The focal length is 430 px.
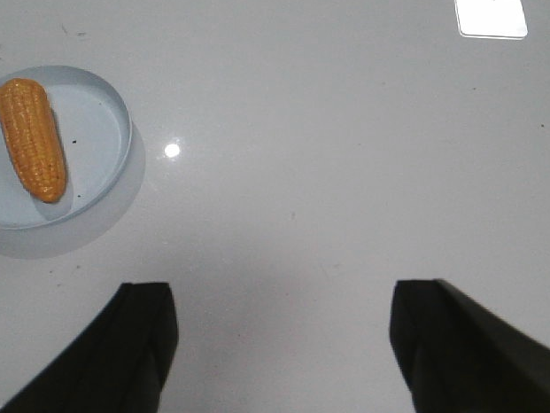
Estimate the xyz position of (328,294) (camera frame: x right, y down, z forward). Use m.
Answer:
(0.046, 0.077, 0.382)

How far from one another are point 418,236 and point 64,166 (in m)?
0.337

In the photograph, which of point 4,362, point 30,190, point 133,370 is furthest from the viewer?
point 30,190

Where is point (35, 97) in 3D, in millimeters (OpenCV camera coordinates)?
(-228, -103, 415)

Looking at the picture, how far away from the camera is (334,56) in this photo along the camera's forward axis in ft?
1.605

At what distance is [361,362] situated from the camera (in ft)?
1.184

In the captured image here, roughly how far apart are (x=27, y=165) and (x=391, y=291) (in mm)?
339

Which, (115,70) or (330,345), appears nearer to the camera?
(330,345)

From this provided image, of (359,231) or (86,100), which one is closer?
(359,231)

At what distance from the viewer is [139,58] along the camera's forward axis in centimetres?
48.4

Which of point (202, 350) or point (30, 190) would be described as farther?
point (30, 190)

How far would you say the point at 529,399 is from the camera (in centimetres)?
7.1

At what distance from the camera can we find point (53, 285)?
383 mm

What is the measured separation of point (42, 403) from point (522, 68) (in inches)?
21.61

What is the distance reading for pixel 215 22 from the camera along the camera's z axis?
50.8 cm

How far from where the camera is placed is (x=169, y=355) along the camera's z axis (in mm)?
105

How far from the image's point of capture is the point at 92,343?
0.088 metres

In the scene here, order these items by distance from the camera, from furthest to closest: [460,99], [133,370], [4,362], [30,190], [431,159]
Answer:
1. [460,99]
2. [431,159]
3. [30,190]
4. [4,362]
5. [133,370]

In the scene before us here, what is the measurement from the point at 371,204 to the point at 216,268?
0.157 metres

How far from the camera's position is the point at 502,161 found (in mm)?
437

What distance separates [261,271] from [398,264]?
12.2 cm

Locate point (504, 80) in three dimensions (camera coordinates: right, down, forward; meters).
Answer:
(0.250, -0.138, 0.478)

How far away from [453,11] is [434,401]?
21.35 inches
